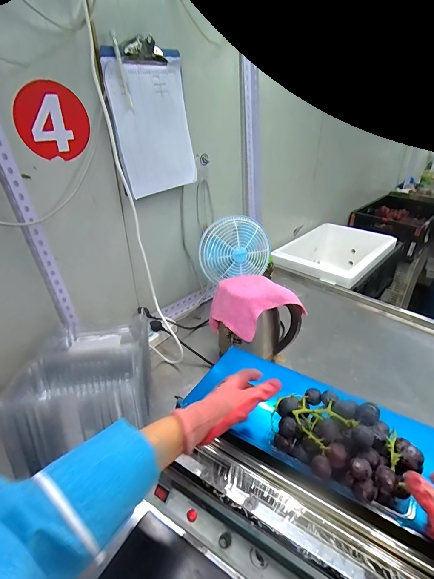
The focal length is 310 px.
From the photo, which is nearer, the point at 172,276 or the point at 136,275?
the point at 136,275

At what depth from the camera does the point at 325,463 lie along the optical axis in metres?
0.37

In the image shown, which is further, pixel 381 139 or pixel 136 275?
pixel 381 139

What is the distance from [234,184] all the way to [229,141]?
0.439ft

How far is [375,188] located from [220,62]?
1.68 m

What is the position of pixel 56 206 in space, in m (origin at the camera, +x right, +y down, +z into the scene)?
(-0.328, -0.170, 0.642)

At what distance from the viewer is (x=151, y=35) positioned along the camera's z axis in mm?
669

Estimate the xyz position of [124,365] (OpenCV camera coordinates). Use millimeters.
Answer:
(-184, 152, 622)

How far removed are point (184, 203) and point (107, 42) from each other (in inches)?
15.76

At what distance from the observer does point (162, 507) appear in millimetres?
423

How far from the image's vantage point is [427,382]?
0.78 metres

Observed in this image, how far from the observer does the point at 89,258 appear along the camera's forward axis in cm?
78.1

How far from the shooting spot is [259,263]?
908 mm

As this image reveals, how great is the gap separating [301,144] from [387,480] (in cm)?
128.3

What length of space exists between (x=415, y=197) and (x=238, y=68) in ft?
6.27

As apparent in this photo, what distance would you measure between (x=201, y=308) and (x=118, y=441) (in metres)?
0.72

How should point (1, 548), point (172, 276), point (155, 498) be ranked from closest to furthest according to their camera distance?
point (1, 548) < point (155, 498) < point (172, 276)

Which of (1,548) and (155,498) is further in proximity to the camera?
(155,498)

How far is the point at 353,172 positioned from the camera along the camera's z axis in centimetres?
179.6

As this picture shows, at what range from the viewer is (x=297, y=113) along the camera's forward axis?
1243 millimetres

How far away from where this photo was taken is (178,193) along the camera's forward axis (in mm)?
888

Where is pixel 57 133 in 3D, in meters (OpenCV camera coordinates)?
(-0.312, -0.304, 0.612)

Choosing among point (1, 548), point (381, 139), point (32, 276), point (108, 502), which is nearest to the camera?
point (1, 548)
